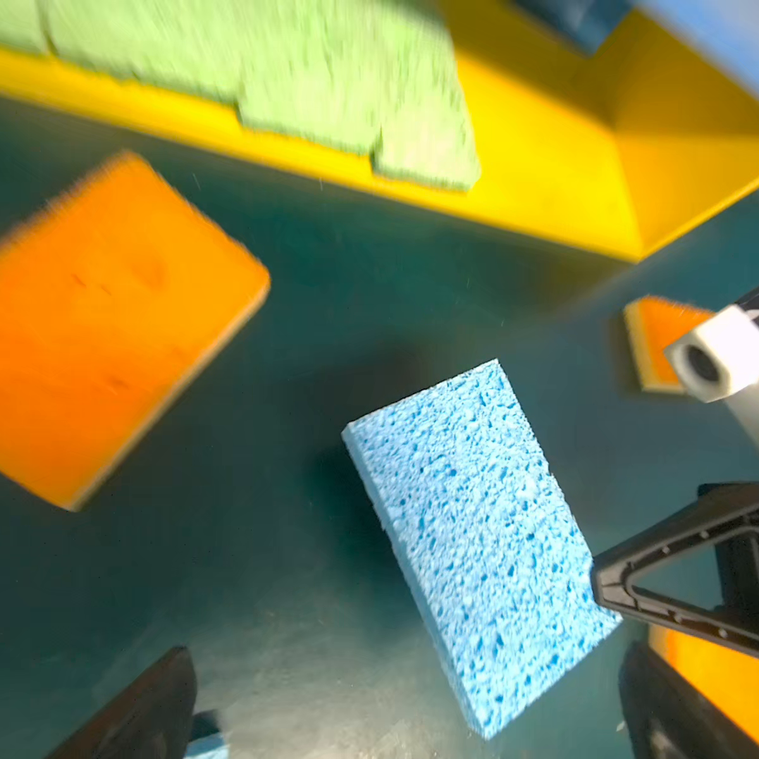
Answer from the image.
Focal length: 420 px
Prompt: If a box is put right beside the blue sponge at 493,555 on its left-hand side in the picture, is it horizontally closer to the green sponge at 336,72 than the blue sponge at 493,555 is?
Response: Yes

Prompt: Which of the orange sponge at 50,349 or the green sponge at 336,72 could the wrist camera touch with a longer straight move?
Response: The green sponge

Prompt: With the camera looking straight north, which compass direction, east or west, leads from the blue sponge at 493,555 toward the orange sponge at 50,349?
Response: West

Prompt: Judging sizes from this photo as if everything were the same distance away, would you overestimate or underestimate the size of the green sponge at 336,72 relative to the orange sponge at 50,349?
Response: Underestimate

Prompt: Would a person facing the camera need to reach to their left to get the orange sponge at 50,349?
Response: No

